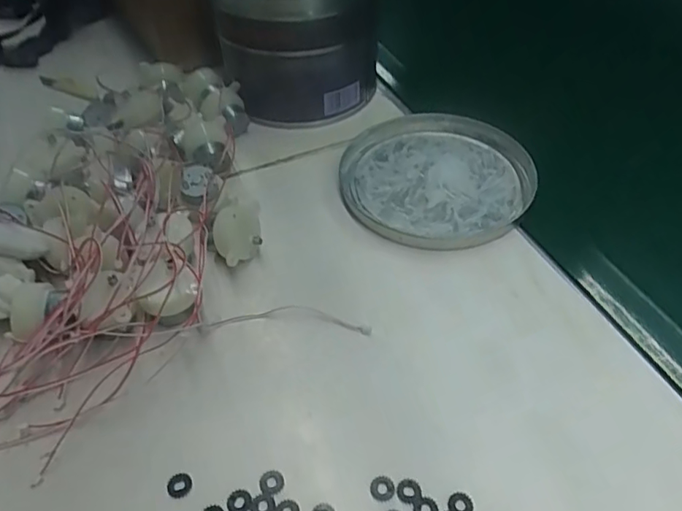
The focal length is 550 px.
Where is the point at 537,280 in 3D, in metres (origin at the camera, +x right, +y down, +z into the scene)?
(0.115, 0.015, 0.323)

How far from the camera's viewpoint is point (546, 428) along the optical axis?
0.844 feet

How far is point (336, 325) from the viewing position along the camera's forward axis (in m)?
0.303

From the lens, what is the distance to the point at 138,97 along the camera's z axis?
40.1 centimetres

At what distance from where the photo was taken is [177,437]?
0.260 m

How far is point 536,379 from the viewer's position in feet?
0.900

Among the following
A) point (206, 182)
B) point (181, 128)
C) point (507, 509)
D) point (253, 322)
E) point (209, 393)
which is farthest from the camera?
point (181, 128)

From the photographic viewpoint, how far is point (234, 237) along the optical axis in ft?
1.049

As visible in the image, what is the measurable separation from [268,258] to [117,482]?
145 millimetres

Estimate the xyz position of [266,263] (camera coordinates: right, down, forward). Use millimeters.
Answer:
(-45, 5, 334)

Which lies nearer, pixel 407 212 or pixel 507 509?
pixel 507 509

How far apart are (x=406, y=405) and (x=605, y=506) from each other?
0.311ft

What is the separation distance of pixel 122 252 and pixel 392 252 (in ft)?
0.512

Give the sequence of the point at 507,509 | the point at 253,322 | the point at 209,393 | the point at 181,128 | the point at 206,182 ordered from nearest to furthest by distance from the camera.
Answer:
the point at 507,509
the point at 209,393
the point at 253,322
the point at 206,182
the point at 181,128

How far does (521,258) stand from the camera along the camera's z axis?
33.4 cm

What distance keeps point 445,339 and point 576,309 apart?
78 millimetres

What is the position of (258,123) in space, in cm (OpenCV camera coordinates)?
(-6.3, -10.2, 42.4)

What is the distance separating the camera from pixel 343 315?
0.306 metres

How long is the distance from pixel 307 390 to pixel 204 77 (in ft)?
0.883

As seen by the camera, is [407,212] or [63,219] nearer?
[63,219]

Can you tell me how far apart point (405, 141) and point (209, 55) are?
0.180 metres

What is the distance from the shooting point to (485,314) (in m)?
0.304

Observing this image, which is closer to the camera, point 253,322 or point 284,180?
point 253,322
